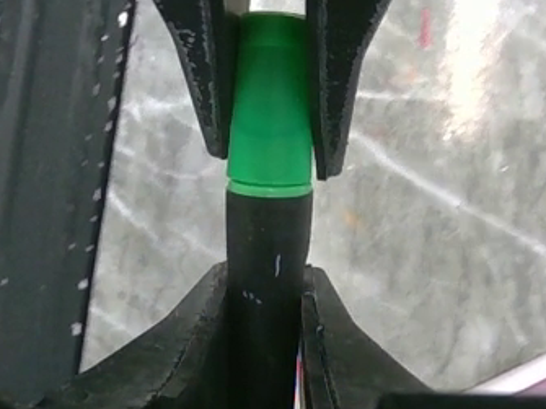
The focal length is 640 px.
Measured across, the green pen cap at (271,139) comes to 14 mm.
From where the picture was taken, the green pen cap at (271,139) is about 114 mm away.
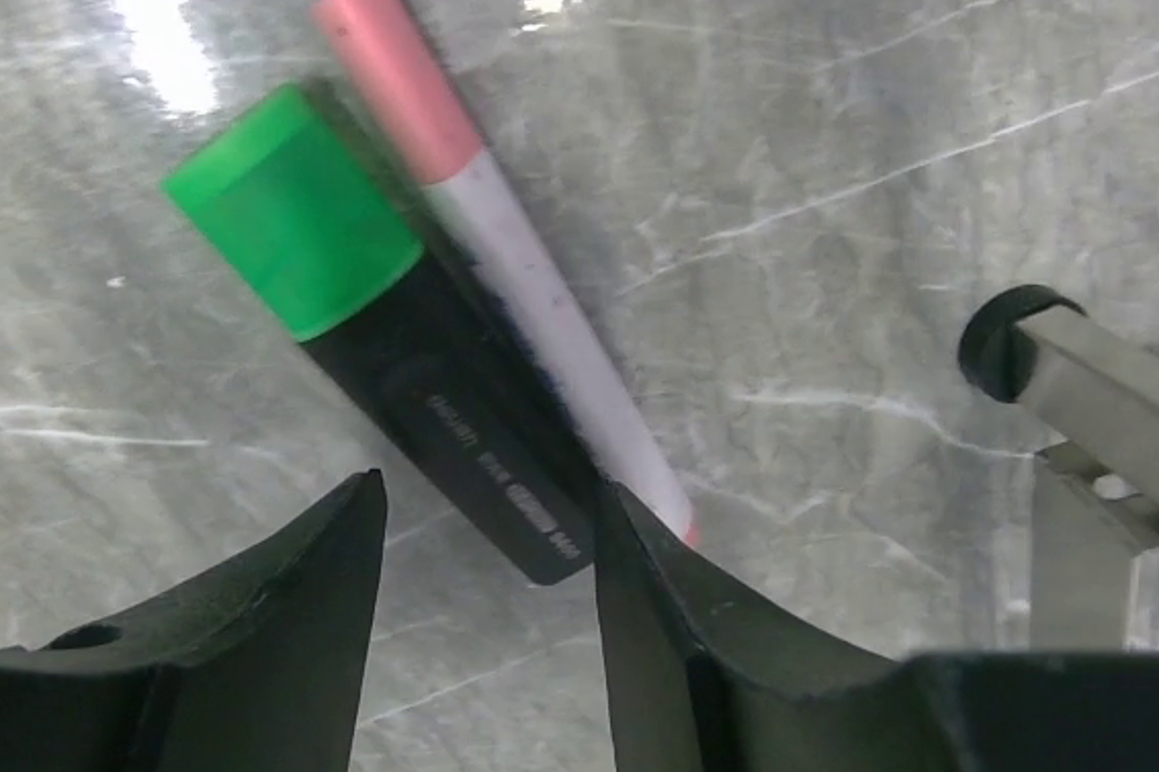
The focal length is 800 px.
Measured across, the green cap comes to 32 mm.
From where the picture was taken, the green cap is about 118 mm away.
